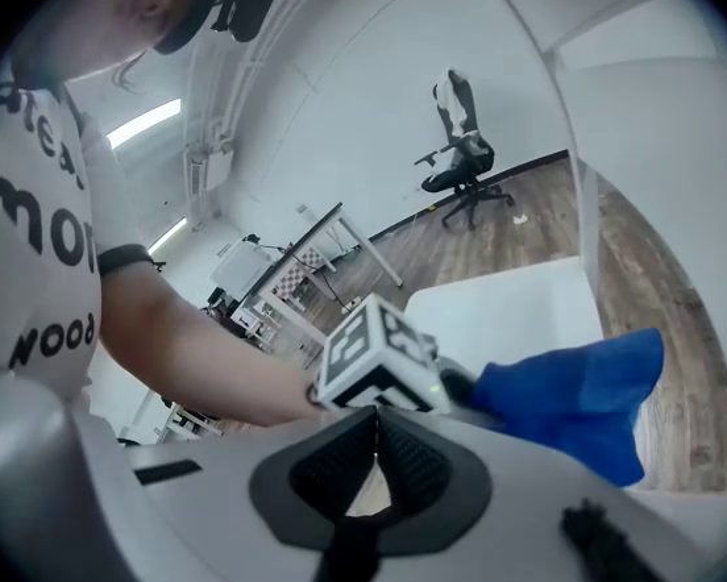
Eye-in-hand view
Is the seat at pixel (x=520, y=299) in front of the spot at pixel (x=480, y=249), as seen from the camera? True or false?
True
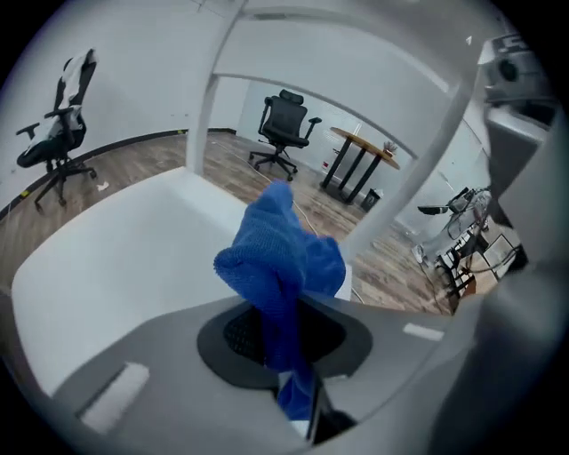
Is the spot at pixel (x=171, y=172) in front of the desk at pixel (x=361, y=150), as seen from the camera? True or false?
True
